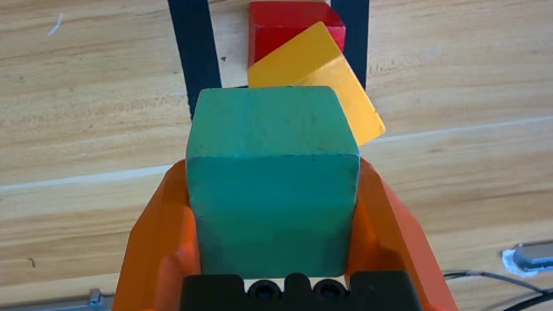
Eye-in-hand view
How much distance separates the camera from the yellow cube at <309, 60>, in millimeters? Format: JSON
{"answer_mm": 164}
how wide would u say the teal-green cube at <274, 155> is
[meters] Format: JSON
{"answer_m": 0.042}
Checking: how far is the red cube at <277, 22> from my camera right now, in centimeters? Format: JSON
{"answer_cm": 19.4}
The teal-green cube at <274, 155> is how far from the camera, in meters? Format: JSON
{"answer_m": 0.106}
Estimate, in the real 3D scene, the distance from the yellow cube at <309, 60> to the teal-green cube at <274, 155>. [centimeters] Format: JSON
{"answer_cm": 7.0}
